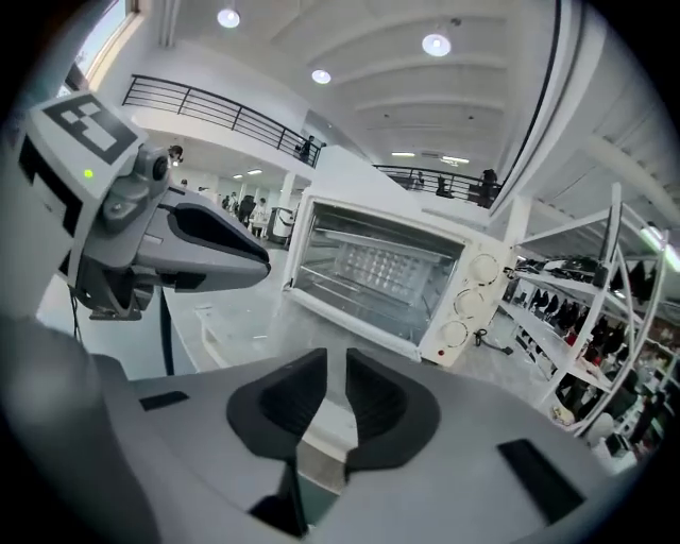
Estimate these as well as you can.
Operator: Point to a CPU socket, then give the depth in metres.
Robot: I can't spot any CPU socket.
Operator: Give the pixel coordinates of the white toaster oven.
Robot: (393, 277)
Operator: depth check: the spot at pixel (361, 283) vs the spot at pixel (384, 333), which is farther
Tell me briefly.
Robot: the spot at pixel (361, 283)
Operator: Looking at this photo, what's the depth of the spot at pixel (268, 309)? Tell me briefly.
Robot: 0.326m or so.
